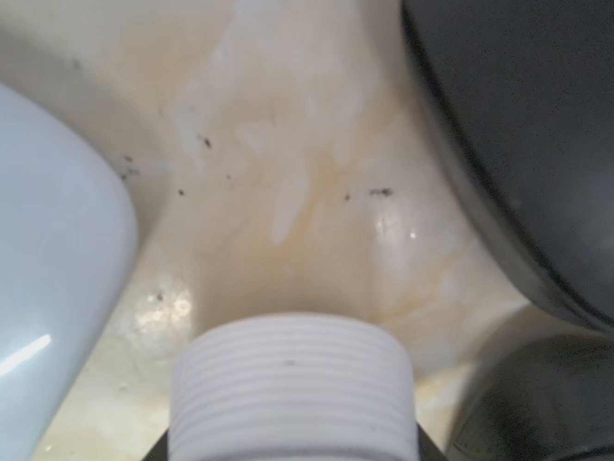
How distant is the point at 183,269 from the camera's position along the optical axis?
0.244ft

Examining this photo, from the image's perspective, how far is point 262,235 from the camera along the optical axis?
0.238ft

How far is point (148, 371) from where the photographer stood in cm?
8.7

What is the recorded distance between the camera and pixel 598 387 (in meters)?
0.085

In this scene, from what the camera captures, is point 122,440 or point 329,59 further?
point 122,440

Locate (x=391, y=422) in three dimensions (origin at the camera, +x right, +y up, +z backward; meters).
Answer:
(0.017, -0.036, -0.063)

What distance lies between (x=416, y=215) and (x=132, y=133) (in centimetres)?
6.3

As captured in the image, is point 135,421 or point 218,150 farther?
point 135,421

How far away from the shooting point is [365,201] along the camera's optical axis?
7.2 cm

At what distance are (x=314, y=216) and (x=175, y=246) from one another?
1.30 inches

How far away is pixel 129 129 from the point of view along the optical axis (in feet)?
0.198

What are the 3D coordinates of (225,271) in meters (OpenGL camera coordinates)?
(-0.020, -0.009, -0.076)

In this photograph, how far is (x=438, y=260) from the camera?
0.080 meters

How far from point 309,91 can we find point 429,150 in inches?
1.11

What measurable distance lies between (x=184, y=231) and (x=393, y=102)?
0.169 feet

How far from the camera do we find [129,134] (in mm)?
61

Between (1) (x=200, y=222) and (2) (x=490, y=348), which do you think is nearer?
(1) (x=200, y=222)

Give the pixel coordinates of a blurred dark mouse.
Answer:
(580, 119)
